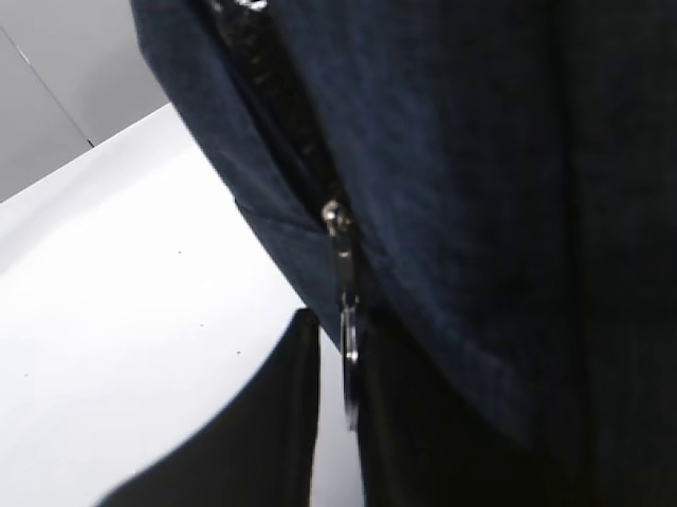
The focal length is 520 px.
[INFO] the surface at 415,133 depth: 6 cm
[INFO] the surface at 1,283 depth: 40 cm
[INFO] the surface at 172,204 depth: 39 cm
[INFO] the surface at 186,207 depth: 37 cm
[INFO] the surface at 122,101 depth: 89 cm
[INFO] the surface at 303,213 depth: 10 cm
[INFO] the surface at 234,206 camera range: 34 cm
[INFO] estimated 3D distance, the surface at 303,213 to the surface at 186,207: 29 cm
